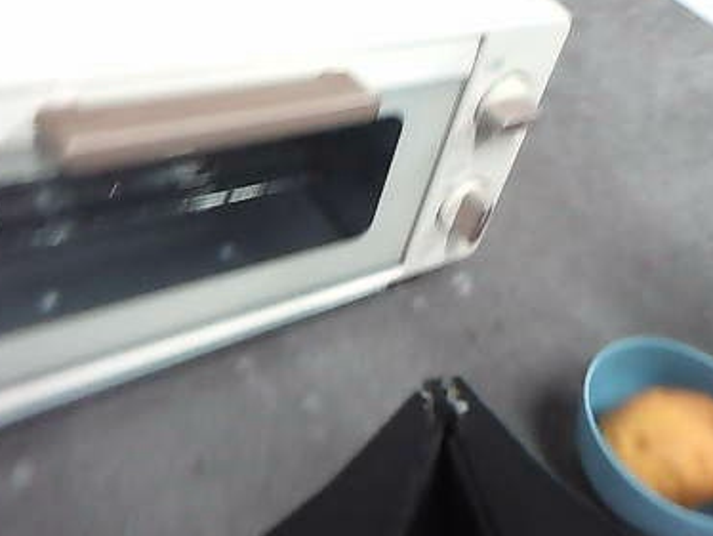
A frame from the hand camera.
Which sideways error, left or right from the camera's view, does the gripper have when the orange-brown potato near column 677, row 445 is the reference? Format: JSON
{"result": "left"}

Gust hitting the orange-brown potato near column 677, row 445 on its centre-facing side: would it move right or left in the photo? Format: JSON
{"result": "right"}

